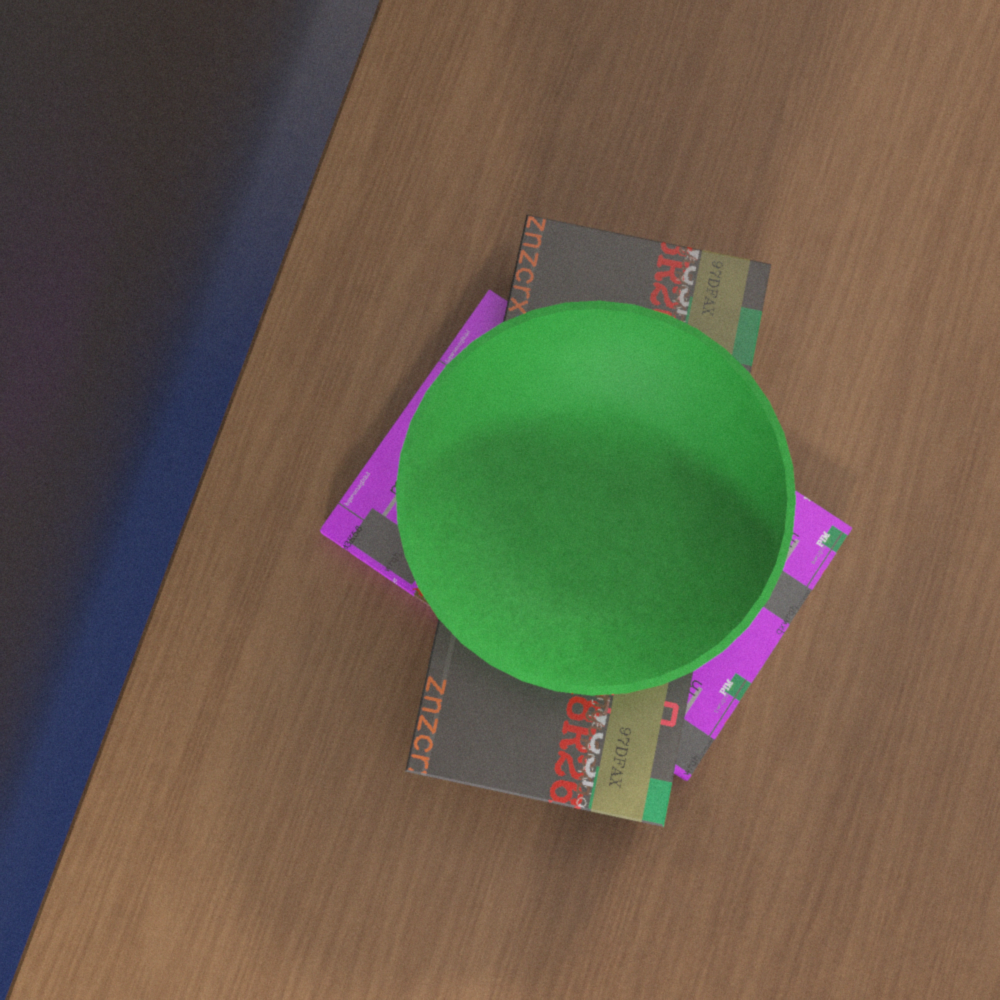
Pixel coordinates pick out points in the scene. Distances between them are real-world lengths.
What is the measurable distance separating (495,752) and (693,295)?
0.610 ft

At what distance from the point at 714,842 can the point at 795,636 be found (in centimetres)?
8.8

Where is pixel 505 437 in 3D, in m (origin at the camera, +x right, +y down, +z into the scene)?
(0.002, -0.023, 0.608)

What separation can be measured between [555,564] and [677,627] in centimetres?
5.1

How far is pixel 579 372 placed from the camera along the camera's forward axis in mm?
605

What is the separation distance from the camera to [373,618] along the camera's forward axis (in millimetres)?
664

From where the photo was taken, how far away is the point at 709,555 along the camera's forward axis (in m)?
0.60

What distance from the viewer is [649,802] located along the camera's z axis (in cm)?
59.4

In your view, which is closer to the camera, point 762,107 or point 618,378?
point 618,378

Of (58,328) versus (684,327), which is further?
(684,327)

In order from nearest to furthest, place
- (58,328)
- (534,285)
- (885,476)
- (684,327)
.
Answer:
(58,328), (684,327), (534,285), (885,476)

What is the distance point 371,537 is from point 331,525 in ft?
0.06

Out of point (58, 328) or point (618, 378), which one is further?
point (618, 378)

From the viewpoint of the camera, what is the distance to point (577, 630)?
59.4 cm

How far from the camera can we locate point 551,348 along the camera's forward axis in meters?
0.60

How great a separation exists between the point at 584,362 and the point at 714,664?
135mm

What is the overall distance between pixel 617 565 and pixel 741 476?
0.181ft

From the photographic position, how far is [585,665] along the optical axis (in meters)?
0.58

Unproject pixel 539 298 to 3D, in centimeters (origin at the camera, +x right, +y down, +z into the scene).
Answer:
(1.5, -7.6, 62.4)

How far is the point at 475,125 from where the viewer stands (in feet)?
2.29

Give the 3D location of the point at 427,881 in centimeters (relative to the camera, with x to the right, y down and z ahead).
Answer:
(-2.8, 14.9, 64.7)

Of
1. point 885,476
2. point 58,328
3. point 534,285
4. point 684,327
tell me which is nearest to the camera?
point 58,328

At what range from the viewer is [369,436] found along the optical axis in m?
0.68
